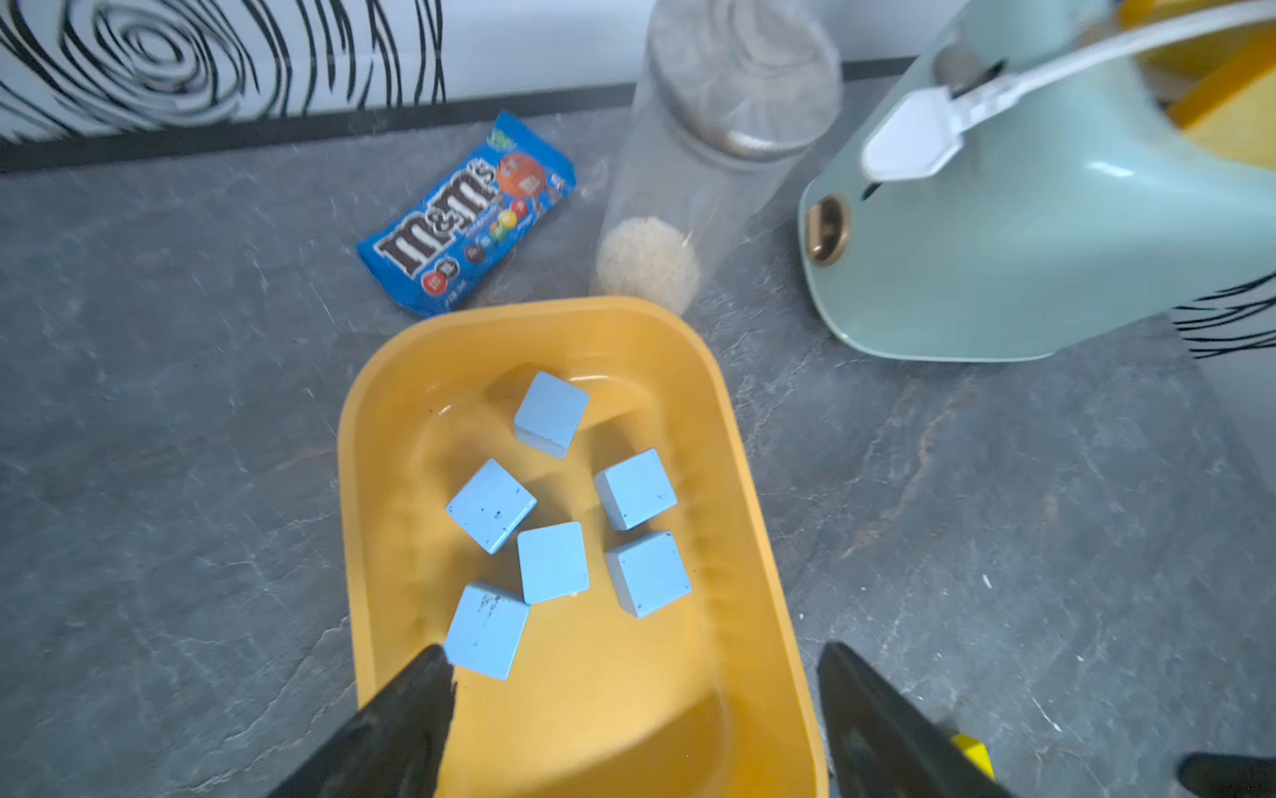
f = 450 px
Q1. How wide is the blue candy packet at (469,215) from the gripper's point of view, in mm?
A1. 56 millimeters

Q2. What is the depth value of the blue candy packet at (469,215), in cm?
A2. 26.4 centimeters

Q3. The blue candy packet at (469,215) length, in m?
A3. 0.133 meters

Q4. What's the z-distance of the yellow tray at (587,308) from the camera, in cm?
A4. 20.6 centimeters

